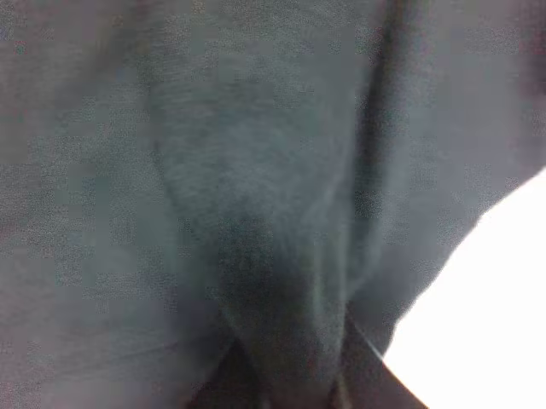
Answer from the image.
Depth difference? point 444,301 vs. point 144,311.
Point 444,301 sits 3.1 centimeters further back.
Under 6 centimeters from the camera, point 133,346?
no
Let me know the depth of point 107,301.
The depth is 11.6 centimeters.
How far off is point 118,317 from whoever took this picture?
11.0 centimeters.
